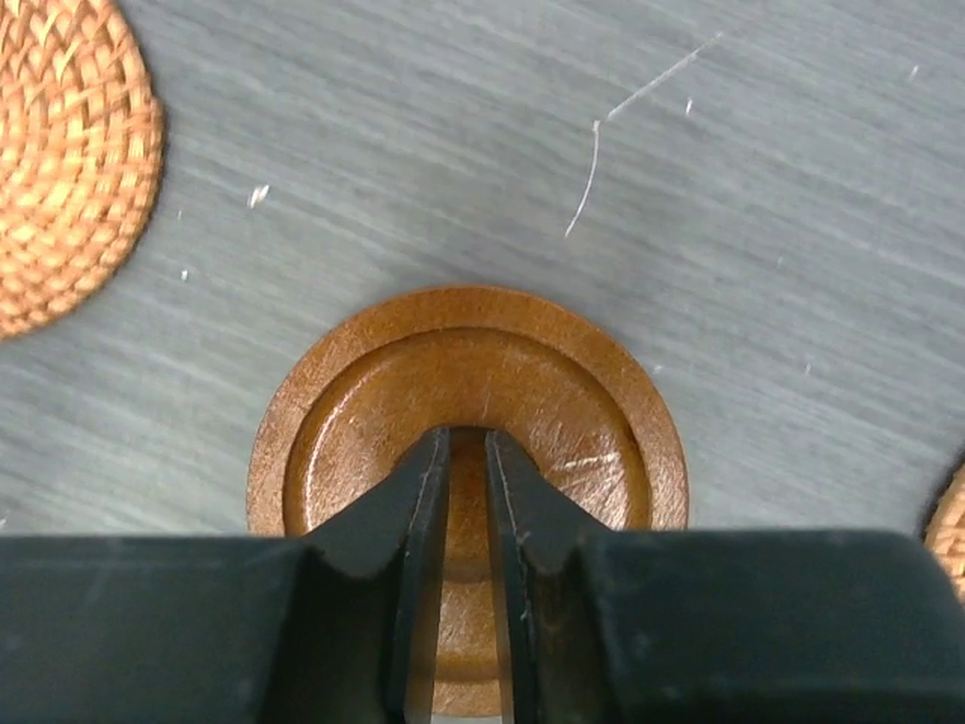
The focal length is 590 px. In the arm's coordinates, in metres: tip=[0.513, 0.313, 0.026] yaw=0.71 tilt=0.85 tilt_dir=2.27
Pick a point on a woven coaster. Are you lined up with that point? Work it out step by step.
Woven coaster: pixel (79, 106)
Going straight down, the gripper lands at: (465, 439)
Gap right in the picture ≈ -0.094 m
Gap up in the picture ≈ 0.082 m
Picture right, in the arm's axes = (cos(yaw), sin(yaw)) = (cos(0.71), sin(0.71)) = (0.758, 0.652)
Picture up, in the arm's axes = (-sin(yaw), cos(yaw)) = (-0.652, 0.758)
Move = gap right × picture right + gap up × picture up = -0.094 × (0.758, 0.652) + 0.082 × (-0.652, 0.758) = (-0.125, 0.001) m
New position = tip + move = (0.513, 0.313) + (-0.125, 0.001) = (0.388, 0.314) m
Distance to move = √((-0.125)² + 0.001²) = 0.125 m
Lined up (within 0.02 m)? 0.125 ≥ 0.02, so no
